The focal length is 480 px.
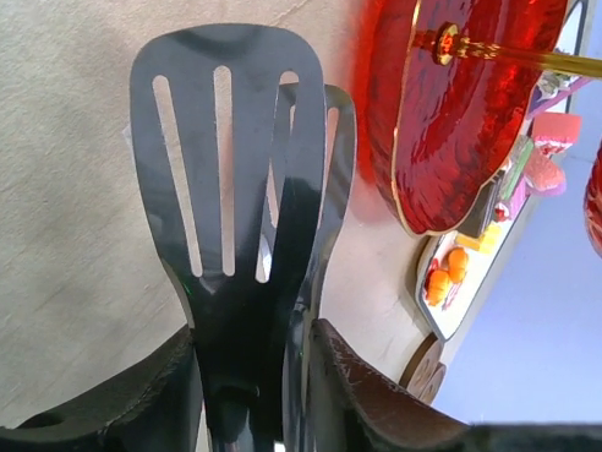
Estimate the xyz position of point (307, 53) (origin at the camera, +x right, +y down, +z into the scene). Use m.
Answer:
(0.001, -0.035, 0.098)

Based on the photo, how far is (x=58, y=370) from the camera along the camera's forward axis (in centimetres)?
16.6

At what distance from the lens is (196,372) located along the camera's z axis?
11.5cm

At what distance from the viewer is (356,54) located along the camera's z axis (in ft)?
0.79

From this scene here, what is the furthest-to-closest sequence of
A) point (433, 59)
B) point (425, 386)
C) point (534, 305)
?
point (534, 305) → point (425, 386) → point (433, 59)

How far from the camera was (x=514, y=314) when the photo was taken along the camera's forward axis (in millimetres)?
848

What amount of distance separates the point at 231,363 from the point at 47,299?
3.03 inches

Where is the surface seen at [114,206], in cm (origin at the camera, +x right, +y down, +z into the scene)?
(-6.4, -0.7, 16.0)

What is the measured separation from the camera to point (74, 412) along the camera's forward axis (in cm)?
7.3

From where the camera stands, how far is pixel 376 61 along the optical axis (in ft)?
0.75

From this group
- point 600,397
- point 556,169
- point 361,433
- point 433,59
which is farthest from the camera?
point 600,397

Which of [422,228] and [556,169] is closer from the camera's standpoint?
[422,228]

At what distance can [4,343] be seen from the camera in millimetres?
146

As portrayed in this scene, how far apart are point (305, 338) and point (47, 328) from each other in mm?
94

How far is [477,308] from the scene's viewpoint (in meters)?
0.83

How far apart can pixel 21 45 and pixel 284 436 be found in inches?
4.76

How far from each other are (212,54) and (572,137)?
0.57 metres

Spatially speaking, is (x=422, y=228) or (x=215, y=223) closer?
(x=215, y=223)

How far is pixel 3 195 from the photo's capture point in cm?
13.0

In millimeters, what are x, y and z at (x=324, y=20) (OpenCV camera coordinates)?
(10, -89, 211)

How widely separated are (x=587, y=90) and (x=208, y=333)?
0.86 metres

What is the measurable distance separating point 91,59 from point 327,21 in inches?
4.45
